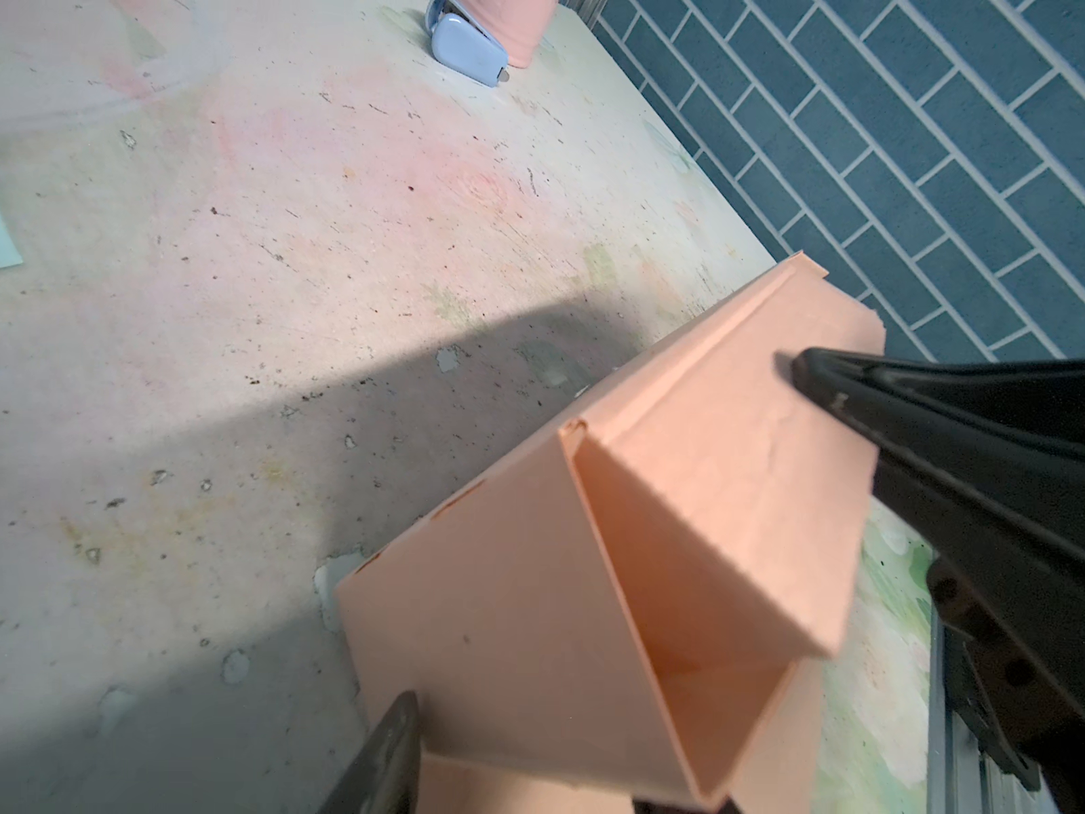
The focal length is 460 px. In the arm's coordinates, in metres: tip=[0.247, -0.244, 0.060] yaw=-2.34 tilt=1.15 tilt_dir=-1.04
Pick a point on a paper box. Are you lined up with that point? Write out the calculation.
Paper box: pixel (672, 501)
Where the gripper would land if lowered straight down: (517, 709)
Gap right in the picture ≈ -0.012 m (measured in the arm's xy plane; from this camera angle, the point appears right of the landing spot)
Gap up in the picture ≈ 0.015 m
Picture right, in the arm's axes = (cos(yaw), sin(yaw)) = (cos(-2.34), sin(-2.34)) = (-0.696, -0.718)
Picture up, in the arm's axes = (-sin(yaw), cos(yaw)) = (0.718, -0.696)
Move = gap right * picture right + gap up * picture up = -0.012 * (-0.696, -0.718) + 0.015 * (0.718, -0.696) = (0.019, -0.002) m
Goal = tip + move = (0.247, -0.244) + (0.019, -0.002) = (0.266, -0.246) m
Distance to move = sqrt(0.019^2 + (-0.002)^2) = 0.019 m
Lined up (within 0.02 m)? 0.019 < 0.02, so yes
